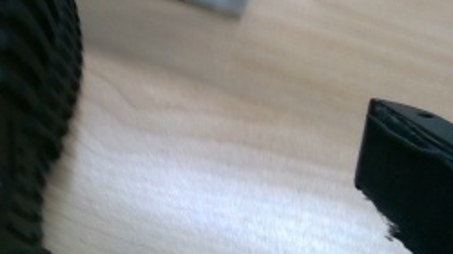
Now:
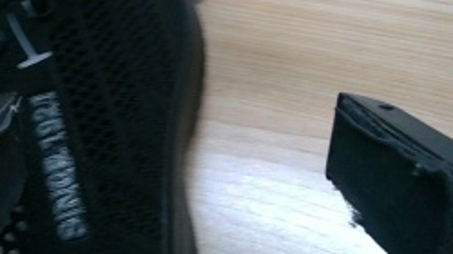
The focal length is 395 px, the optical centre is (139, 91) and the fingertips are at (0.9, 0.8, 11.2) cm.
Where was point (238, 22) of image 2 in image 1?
[277, 45]
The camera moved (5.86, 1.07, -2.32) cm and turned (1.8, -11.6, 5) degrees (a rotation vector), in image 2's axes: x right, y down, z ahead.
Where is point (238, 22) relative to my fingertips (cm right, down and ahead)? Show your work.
Same point in image 1: (277, 45)
Lens distortion: small
Without the rotation = (277, 45) rotated by (-1.8, 11.6, -5) degrees = (369, 37)
Disparity in x = 369 - 238 = 131 px
Pixels from centre = 369 - 139 = 230 px
Depth = (focal length * move right - pixels from centre * move ahead) / disparity = (395 * 5.86 - 230 * (-2.32)) / 131 = (2314.7 - (-533.6)) / 131 = 2848.3 / 131 = 21.7 cm
Right of the camera = (x - centre x) * depth / focal length = (238 - 139) * 21.7 / 395 = 5.4 cm
Down from the camera = (y - centre y) * depth / focal length = (22 - 91) * 21.7 / 395 = -3.8 cm
Offset = (right, down, depth) - fingertips = (5.4, -3.8, 21.7) - (0.9, 0.8, 11.2) = (4.5, -4.6, 10.5) cm
Is that point where the fingertips would close? no
